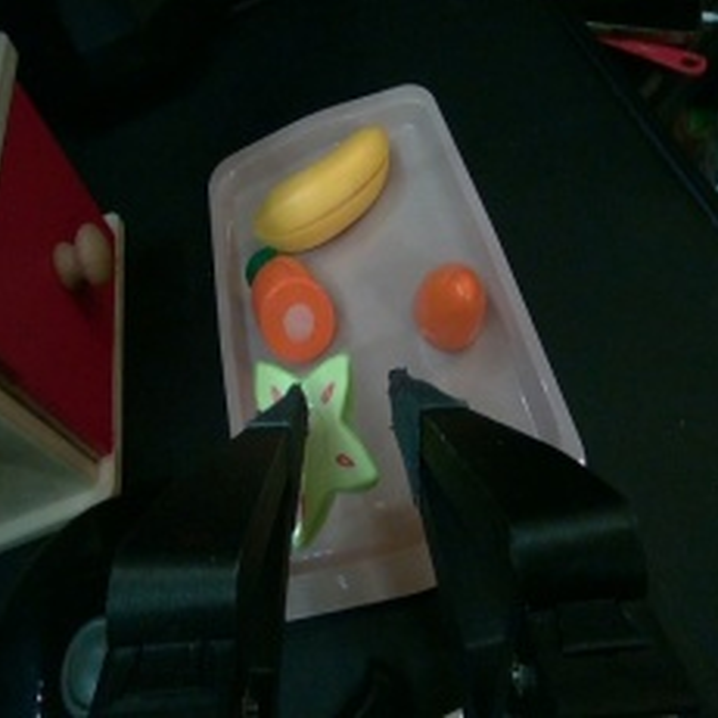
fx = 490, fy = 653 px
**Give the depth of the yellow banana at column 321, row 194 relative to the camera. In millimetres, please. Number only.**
261

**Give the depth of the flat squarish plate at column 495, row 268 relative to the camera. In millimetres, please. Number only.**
242

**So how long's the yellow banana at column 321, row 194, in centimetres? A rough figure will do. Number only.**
8

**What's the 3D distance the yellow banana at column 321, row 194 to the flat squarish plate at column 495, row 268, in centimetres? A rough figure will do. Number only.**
9

